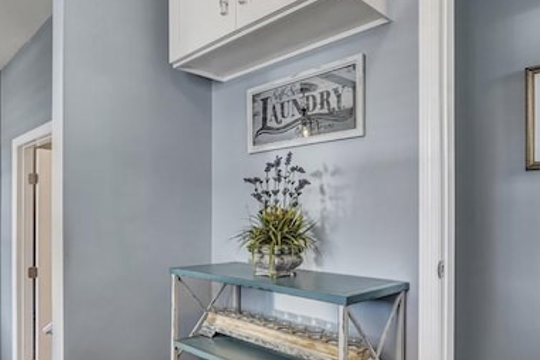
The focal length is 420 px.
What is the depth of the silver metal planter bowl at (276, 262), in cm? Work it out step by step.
Edge pixels: (250, 260), (302, 261)
True size ≈ 22.3 cm
Size in pixels = √((302 − 250)² + (261 − 260)²) = 52 px
Distance from the camera = focal length × true size ÷ size in pixels = 420 × 22.3 ÷ 52 = 180.1 cm
